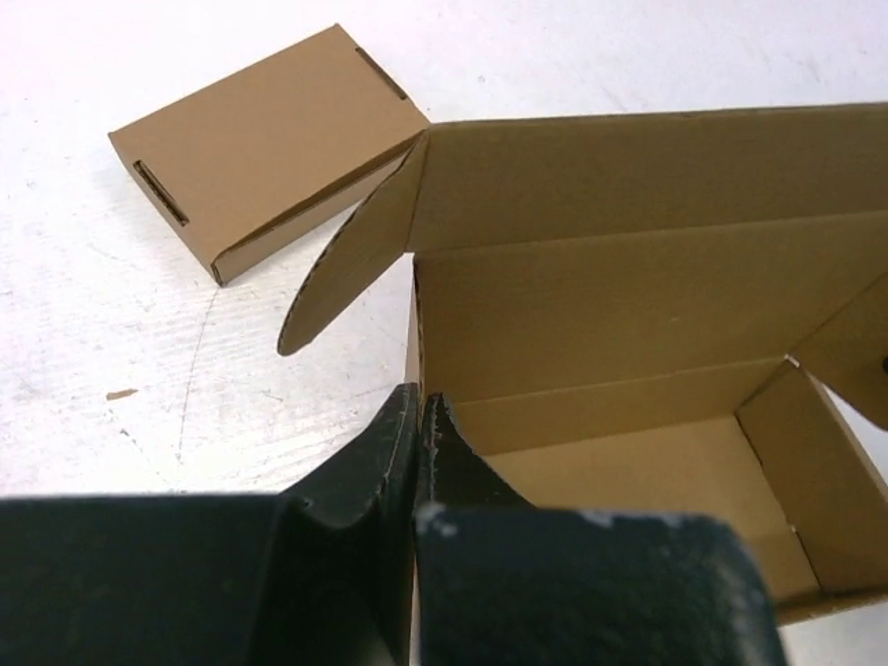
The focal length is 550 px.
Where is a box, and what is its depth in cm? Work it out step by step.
Location: (247, 163)
Opposite edges: (162, 212), (386, 73)
Size in pixels = √((386 - 162)² + (212 - 73)²) = 264 px
Actual size ≈ 13.1 cm
Distance from the camera = focal length × actual size / size in pixels = 550 × 13.1 / 264 = 27.3 cm
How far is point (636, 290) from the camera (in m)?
0.168
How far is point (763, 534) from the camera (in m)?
0.249
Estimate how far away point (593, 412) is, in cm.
23.7
